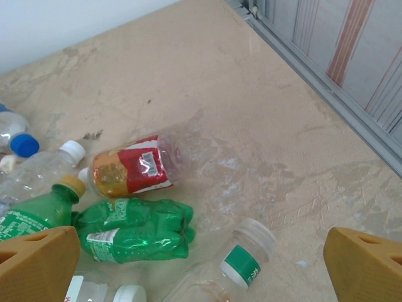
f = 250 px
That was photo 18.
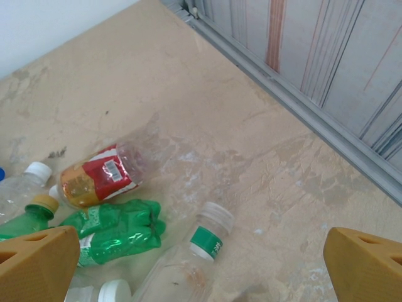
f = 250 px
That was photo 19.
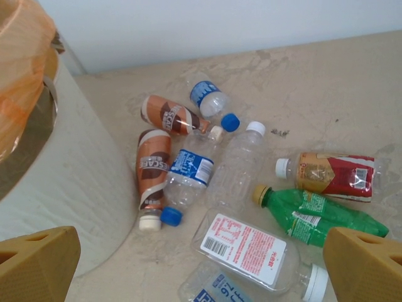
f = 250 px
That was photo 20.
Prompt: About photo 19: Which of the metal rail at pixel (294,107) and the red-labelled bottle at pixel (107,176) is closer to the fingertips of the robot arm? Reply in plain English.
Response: Pretty sure it's the red-labelled bottle.

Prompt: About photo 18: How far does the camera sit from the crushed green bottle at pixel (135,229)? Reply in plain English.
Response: I'd say 240 millimeters.

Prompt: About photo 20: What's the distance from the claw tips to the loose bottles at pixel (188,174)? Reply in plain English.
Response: 293 millimeters in a straight line.

